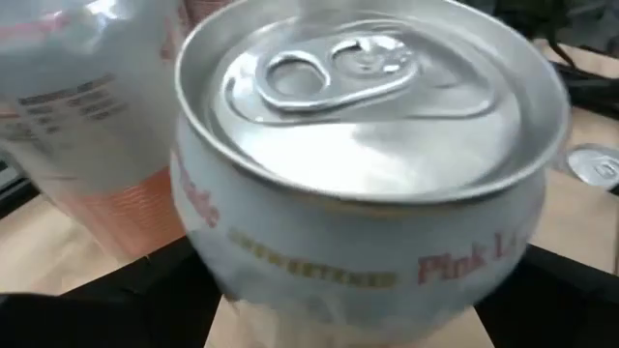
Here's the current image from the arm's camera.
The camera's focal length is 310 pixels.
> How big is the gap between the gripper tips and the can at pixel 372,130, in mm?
44 mm.
